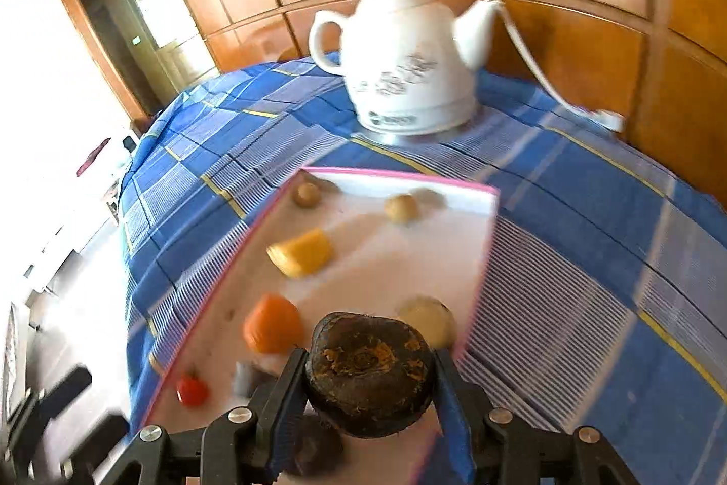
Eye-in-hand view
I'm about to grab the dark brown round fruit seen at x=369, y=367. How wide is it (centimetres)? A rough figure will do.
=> 5 centimetres wide.
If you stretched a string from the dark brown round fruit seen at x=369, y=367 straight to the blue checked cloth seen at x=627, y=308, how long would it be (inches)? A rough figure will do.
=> About 8 inches.
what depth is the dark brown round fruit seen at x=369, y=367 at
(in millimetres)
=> I'd estimate 103 millimetres.
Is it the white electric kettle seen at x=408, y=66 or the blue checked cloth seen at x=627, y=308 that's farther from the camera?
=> The white electric kettle is deeper.
